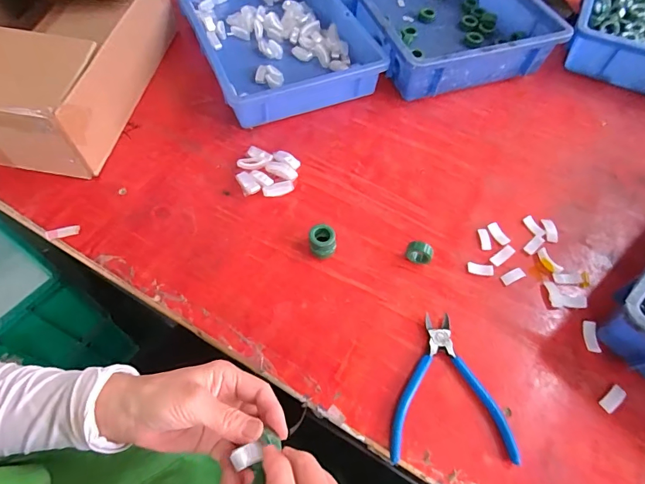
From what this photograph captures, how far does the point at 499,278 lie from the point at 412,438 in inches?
8.34

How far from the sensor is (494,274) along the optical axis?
478mm

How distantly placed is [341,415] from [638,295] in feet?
1.00

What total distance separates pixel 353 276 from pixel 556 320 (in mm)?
233

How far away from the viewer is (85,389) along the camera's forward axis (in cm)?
31.9

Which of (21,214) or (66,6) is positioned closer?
(21,214)

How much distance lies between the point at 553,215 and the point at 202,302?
17.91 inches

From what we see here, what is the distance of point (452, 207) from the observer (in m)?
0.53

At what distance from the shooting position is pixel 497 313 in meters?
0.46

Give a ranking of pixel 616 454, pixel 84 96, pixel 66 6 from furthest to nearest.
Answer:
1. pixel 66 6
2. pixel 84 96
3. pixel 616 454

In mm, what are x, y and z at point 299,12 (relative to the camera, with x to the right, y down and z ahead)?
(-40, -401, 702)

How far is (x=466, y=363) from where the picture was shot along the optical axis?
429 millimetres

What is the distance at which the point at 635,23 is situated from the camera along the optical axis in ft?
2.30

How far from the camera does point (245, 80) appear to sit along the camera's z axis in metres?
0.65

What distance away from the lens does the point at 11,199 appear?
0.51 m

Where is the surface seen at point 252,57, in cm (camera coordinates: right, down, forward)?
(-11.5, -30.5, 66.3)

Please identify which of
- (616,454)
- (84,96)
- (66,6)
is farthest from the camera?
(66,6)

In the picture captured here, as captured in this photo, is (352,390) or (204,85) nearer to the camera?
(352,390)

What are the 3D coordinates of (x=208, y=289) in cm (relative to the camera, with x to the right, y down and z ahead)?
(-12.7, 5.3, 45.1)

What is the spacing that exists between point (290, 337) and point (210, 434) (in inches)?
4.93

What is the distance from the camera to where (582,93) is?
2.192ft

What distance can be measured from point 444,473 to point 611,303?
10.75 inches

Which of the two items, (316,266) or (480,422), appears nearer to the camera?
(480,422)
